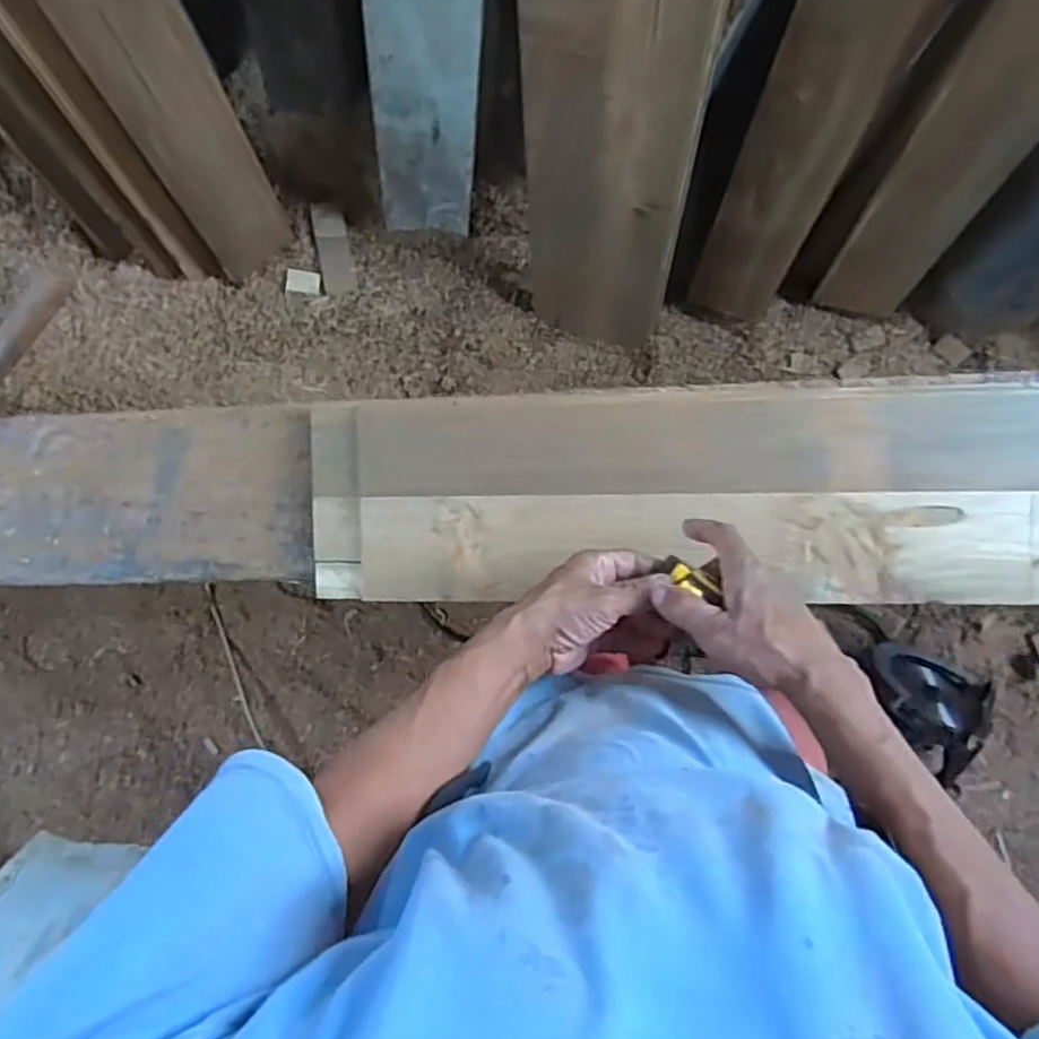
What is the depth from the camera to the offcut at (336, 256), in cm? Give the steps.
Edges: (323, 204), (342, 296)
True size parallel to the image plane ≈ 14.1 cm
Size in pixels = √((342 − 323)² + (296 − 204)²) = 94 px
Focal length ≈ 740 px
Distance from the camera = focal length × true size / size in pixels = 740 × 14.1 / 94 = 111.0 cm
